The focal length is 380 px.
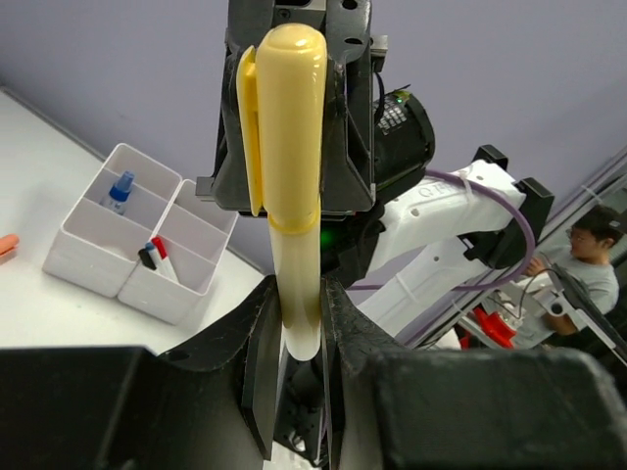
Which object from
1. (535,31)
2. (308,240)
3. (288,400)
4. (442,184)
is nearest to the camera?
(308,240)

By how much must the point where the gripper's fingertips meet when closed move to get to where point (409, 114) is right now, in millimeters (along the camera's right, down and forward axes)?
(68, -100, 103)

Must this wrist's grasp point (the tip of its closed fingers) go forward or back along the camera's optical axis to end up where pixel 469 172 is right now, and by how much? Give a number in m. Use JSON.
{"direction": "forward", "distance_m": 0.234}

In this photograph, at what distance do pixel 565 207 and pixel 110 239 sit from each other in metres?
0.782

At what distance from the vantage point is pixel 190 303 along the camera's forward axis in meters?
0.505

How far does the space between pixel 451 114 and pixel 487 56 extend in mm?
104

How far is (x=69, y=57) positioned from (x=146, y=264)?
480mm

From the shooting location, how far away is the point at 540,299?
0.872m

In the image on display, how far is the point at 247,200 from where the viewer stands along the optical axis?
14.6 centimetres

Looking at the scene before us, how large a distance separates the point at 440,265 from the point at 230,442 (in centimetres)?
42.3

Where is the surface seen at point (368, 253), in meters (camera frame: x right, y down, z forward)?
(0.041, 0.010, 0.304)

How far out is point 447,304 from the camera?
848mm

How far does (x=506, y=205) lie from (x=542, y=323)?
196.2 cm

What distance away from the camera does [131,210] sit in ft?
1.719

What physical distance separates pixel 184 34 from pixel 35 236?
1.350 ft

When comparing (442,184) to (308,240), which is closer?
(308,240)

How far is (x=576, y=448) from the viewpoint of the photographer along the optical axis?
0.096 feet

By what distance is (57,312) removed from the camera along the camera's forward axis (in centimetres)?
43.2

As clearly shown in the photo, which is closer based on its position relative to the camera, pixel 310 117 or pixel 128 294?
pixel 310 117

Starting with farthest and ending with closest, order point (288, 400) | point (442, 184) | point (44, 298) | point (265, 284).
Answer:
point (288, 400), point (44, 298), point (442, 184), point (265, 284)

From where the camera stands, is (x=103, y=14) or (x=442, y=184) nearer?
(x=442, y=184)

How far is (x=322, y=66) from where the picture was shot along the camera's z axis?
7.5cm

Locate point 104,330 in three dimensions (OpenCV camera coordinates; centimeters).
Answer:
(-25.4, 10.8, 45.5)

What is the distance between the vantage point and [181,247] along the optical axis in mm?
511

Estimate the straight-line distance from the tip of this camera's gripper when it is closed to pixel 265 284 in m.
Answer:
0.023

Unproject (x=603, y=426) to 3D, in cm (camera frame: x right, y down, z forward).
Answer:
(2.3, 1.5, 3.1)

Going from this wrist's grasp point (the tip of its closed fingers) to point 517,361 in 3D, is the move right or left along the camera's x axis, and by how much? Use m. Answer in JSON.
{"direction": "right", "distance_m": 0.024}
